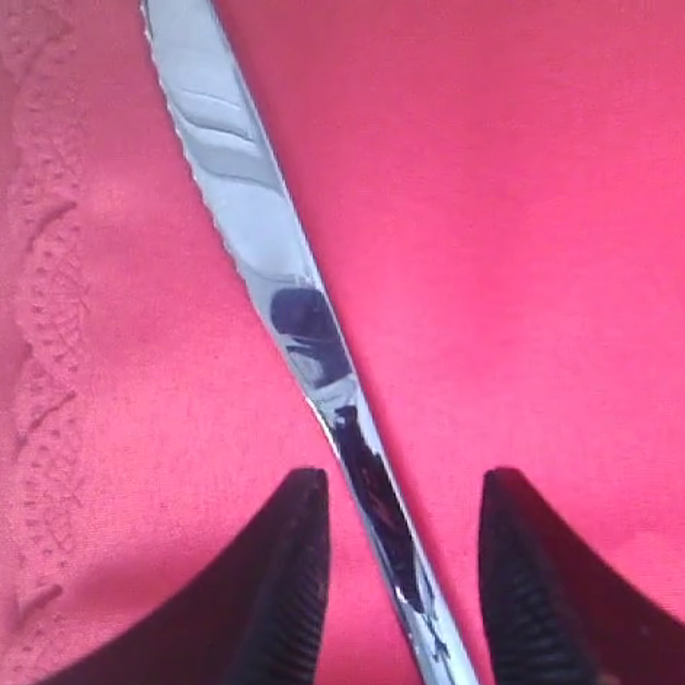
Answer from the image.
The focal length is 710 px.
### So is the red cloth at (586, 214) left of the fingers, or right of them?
Looks like right.

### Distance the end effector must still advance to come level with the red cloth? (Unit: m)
The red cloth is 0.048 m ahead.

